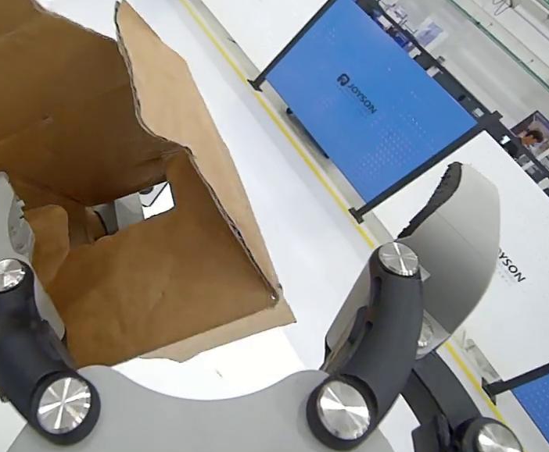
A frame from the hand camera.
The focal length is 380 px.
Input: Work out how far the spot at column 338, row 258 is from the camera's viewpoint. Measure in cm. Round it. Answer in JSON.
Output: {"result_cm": 223}
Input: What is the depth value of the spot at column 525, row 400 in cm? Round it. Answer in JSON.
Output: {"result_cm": 262}
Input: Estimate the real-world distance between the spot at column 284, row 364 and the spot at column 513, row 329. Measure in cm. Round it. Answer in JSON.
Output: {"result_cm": 251}
